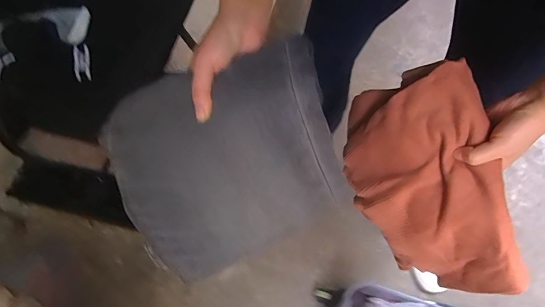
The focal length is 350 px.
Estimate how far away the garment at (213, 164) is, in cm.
39.4
